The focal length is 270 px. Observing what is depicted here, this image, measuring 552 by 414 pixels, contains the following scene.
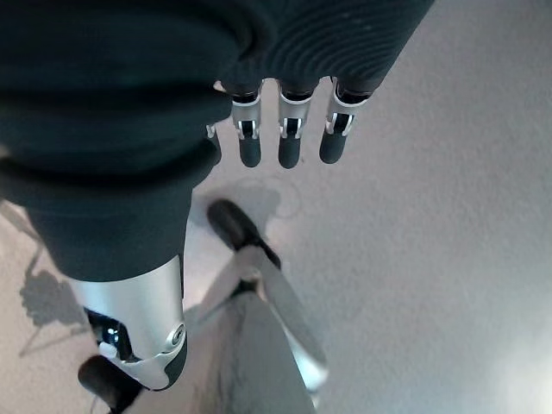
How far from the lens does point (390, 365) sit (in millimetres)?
562

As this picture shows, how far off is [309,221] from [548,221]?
499 millimetres

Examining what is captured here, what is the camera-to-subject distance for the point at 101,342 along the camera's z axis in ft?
0.356

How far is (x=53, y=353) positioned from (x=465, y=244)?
872 millimetres

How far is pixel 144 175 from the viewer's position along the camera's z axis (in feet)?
0.220

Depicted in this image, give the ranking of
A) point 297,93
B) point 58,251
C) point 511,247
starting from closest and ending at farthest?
point 58,251
point 297,93
point 511,247

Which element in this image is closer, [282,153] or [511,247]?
[282,153]

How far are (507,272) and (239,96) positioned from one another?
2.262 ft

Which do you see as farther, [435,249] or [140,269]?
[435,249]

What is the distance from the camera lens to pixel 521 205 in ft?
1.855

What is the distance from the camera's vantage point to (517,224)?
0.565 metres

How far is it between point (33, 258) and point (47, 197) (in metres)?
0.644

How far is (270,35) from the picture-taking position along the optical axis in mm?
69

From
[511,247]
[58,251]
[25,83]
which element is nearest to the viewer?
[25,83]

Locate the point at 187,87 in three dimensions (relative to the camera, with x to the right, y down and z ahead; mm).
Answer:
(-17, -30, 62)

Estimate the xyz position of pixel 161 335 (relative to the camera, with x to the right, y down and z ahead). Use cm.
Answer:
(-4.3, 4.9, 11.6)

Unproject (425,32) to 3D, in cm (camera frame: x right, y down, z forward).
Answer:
(34.2, -39.2, 57.3)

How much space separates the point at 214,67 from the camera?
0.208ft

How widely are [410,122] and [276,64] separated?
1.952ft

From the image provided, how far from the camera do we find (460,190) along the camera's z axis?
56.8 centimetres

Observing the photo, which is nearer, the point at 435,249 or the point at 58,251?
the point at 58,251

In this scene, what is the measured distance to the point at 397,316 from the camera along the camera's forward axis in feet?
1.853

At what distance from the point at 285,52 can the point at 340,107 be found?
76 mm
